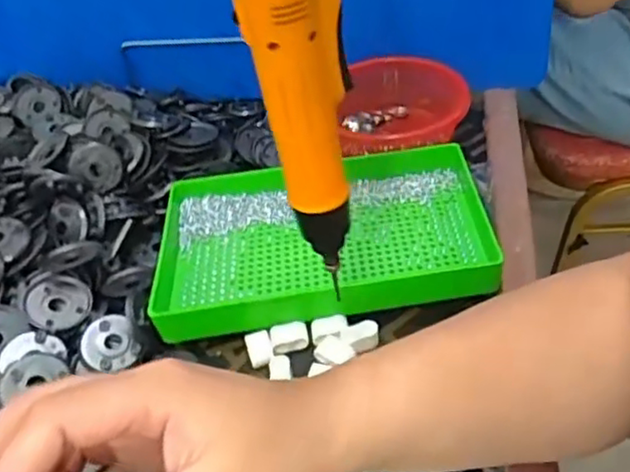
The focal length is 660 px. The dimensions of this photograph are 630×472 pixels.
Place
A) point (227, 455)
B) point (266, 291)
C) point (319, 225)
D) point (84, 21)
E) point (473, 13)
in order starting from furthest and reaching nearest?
1. point (473, 13)
2. point (84, 21)
3. point (266, 291)
4. point (319, 225)
5. point (227, 455)

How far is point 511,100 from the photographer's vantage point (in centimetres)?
62.8

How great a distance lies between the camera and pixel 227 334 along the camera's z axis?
1.566 ft

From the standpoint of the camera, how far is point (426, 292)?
0.462 meters

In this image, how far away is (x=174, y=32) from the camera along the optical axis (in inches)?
25.94

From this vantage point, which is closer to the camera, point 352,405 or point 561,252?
point 352,405

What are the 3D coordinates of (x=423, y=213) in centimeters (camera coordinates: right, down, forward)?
(8.9, -1.9, 53.2)

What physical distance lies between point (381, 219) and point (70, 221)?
9.41 inches

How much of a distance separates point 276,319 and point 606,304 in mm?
220

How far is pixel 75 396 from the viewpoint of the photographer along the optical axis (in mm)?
256

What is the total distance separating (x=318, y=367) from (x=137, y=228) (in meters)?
0.197

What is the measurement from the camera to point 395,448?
1.023 ft

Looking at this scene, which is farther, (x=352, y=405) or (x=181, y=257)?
(x=181, y=257)

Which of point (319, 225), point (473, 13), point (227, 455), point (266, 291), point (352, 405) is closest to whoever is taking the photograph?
point (227, 455)

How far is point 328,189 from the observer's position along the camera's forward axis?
1.127ft

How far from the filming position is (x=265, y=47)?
291mm

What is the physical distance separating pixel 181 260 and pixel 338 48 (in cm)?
27.7

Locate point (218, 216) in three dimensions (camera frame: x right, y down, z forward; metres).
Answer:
(-0.077, -0.017, 0.558)

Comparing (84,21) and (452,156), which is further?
(84,21)

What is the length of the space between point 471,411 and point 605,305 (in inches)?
4.16

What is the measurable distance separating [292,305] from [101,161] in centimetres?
20.8

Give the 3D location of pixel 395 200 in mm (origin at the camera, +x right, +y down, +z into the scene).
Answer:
(68, -30, 547)

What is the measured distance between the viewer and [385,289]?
45.8cm
